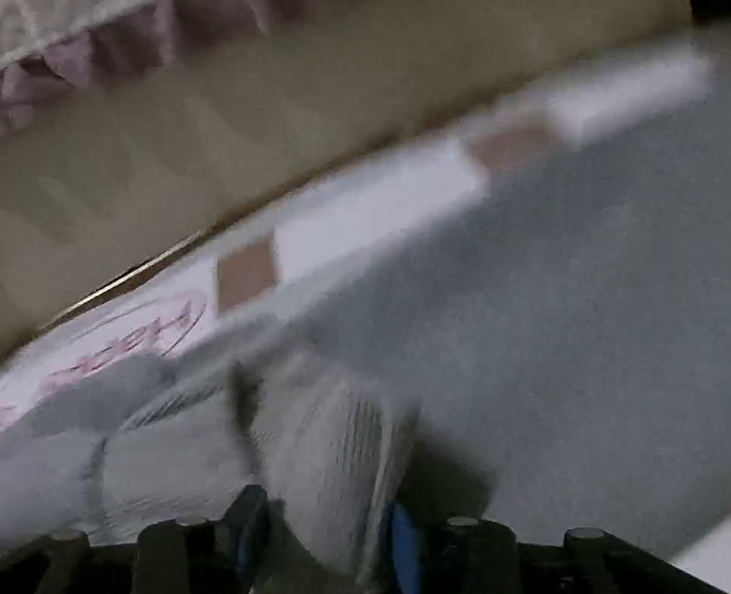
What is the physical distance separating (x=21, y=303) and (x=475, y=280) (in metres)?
0.378

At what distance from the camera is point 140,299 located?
0.376 meters

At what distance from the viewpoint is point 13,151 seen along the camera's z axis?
13.91 inches

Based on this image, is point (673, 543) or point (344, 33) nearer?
point (673, 543)

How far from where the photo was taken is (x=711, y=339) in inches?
7.69

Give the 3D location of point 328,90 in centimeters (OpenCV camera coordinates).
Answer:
(-2.4, -14.9, 39.0)

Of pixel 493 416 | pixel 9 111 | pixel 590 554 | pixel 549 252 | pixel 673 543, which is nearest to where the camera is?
pixel 590 554

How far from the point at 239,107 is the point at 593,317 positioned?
0.921 feet

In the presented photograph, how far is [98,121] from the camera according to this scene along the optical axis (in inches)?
14.23

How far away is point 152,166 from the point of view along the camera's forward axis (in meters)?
0.391

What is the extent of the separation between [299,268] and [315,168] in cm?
12.2

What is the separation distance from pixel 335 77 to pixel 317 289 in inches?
6.81

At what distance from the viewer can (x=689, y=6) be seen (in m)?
0.382

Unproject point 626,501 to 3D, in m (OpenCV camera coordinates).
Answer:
(0.087, 0.064, 0.163)

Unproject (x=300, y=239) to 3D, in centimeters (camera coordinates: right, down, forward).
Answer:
(-4.0, -3.6, 35.6)

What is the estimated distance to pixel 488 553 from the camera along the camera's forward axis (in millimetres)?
82

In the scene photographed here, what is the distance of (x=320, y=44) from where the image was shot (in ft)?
1.207

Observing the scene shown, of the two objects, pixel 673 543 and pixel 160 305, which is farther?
pixel 160 305

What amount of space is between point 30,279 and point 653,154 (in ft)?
1.513

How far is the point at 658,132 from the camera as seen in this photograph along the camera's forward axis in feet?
1.024

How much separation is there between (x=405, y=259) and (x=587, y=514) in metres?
0.163

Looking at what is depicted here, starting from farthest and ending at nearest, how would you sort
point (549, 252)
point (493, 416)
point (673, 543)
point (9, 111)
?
1. point (9, 111)
2. point (549, 252)
3. point (493, 416)
4. point (673, 543)
